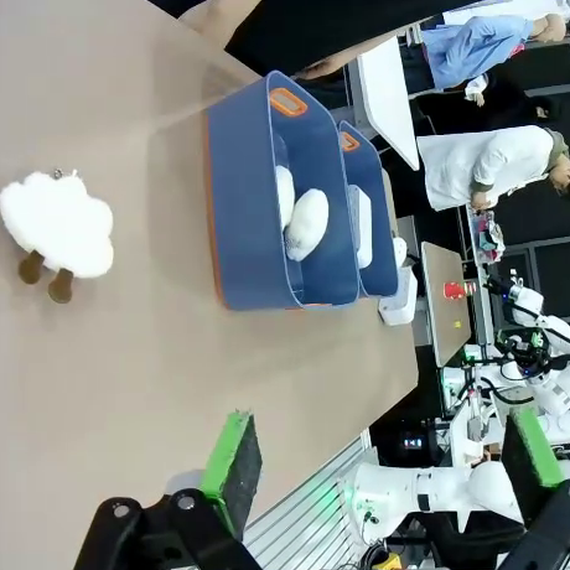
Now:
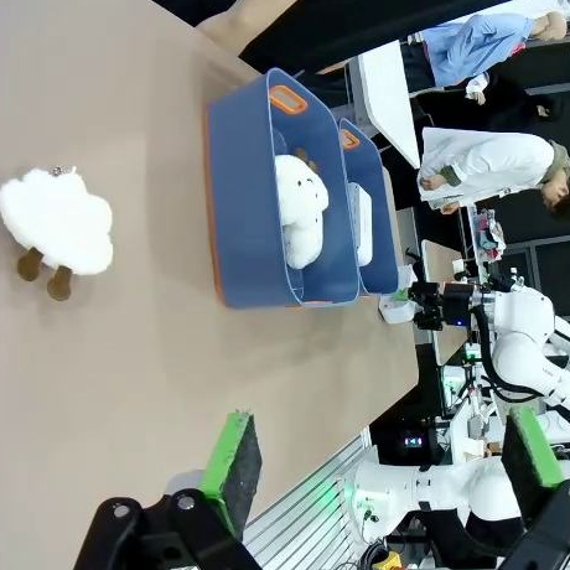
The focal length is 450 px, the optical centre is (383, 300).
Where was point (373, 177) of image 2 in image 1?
[373, 179]
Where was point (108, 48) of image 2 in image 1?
[108, 51]
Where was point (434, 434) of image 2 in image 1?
[434, 435]
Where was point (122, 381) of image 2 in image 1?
[123, 383]
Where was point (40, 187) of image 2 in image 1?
[41, 190]
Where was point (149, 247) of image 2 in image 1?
[149, 250]
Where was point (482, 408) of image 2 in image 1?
[482, 409]
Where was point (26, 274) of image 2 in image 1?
[27, 277]
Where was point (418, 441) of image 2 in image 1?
[417, 443]
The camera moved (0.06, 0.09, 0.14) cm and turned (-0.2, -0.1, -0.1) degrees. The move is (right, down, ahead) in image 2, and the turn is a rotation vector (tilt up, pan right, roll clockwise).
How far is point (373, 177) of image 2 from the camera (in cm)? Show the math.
In image 1: (373, 179)
Lens distortion: small
With the camera's turn undone = (373, 179) rotated by (0.2, 0.1, 0.1) degrees = (374, 177)
Shift in x = 374 − 373 = 1 px, too small to triangulate
Depth ≈ 81.5 cm
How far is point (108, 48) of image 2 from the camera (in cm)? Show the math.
In image 1: (108, 51)
Lens distortion: too large to triangulate
Depth ≈ 32.5 cm
